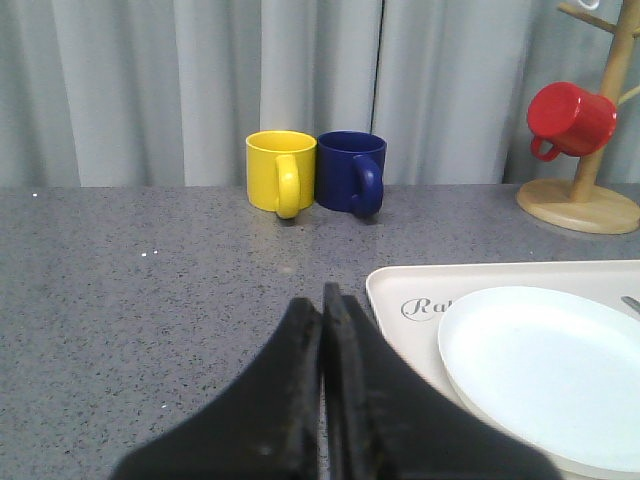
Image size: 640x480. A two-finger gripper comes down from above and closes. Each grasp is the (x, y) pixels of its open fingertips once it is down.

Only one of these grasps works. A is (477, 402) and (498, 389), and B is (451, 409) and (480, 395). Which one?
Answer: B

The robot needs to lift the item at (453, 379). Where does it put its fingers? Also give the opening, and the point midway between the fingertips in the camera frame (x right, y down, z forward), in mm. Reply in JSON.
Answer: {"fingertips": [[455, 413], [482, 397]], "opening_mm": 27, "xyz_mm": [101, 128, 338]}

